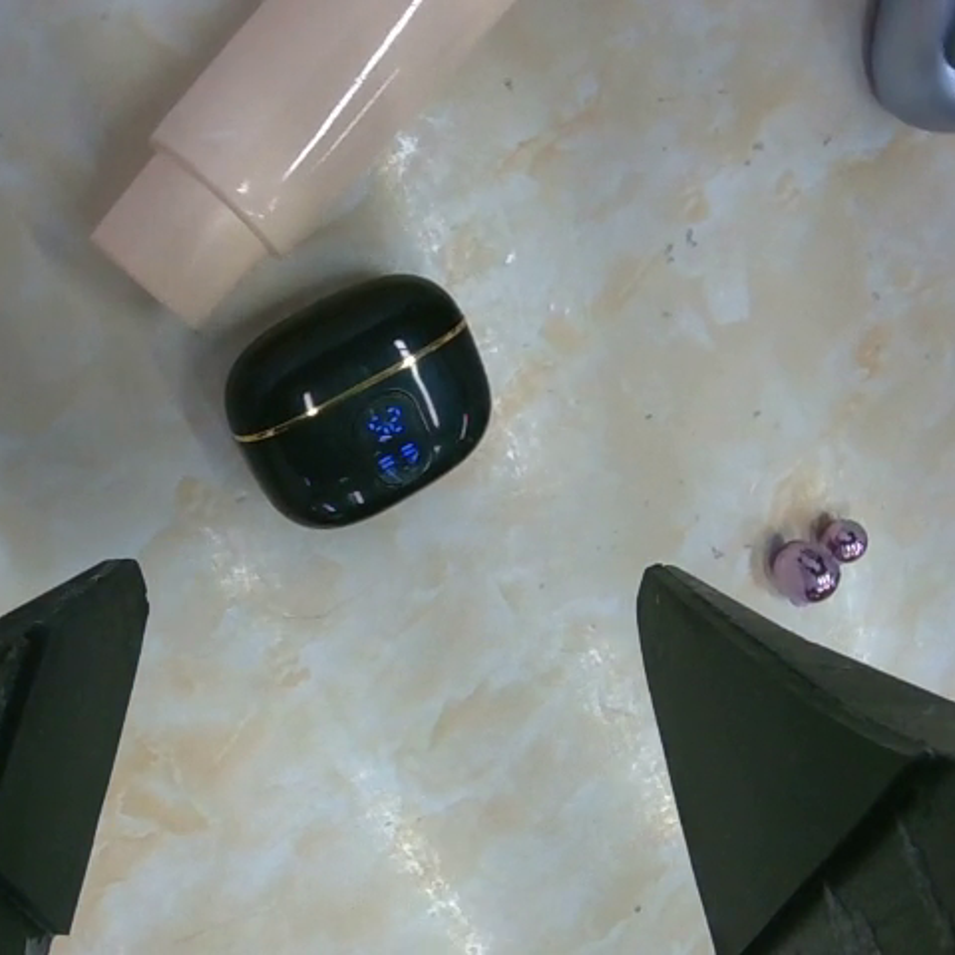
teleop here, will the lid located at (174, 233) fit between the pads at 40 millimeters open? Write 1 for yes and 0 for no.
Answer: 1
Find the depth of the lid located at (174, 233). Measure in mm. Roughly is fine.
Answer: Approx. 145 millimeters.
